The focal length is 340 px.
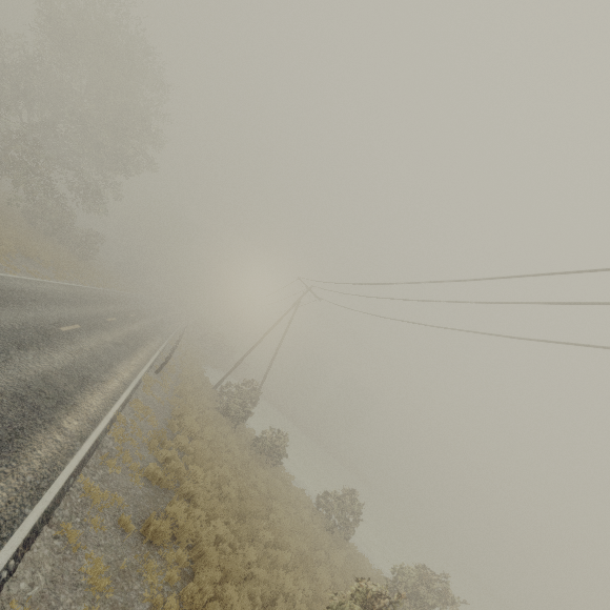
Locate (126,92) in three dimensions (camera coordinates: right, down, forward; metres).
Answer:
(-14.46, -17.21, 26.28)

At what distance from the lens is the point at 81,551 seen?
20.0 ft

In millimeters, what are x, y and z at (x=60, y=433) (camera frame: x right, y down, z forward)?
(-5893, 3093, 8058)

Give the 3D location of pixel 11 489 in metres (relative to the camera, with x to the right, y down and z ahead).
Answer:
(-5.09, 3.18, 5.80)

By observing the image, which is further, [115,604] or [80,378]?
[80,378]

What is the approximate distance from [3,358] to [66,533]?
526cm

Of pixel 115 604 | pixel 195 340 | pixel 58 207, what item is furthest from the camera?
pixel 195 340

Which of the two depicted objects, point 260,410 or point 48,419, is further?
point 260,410

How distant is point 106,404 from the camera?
11230mm

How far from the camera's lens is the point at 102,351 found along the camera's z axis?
15.1 metres

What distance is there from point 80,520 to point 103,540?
0.60 meters

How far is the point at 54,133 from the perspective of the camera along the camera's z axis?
80.8 feet

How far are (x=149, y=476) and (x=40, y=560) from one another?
174 inches

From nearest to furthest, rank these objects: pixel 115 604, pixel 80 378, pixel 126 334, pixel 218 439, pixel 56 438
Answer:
pixel 115 604
pixel 56 438
pixel 80 378
pixel 218 439
pixel 126 334

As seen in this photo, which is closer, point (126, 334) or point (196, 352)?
point (126, 334)

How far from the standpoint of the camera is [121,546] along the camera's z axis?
6.90 m

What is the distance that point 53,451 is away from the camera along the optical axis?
24.2ft

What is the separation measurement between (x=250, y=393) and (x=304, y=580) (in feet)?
48.4

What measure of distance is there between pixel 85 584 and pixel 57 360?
7.57 metres

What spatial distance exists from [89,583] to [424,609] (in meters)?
13.1

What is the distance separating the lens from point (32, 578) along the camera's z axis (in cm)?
506

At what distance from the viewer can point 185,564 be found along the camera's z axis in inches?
307
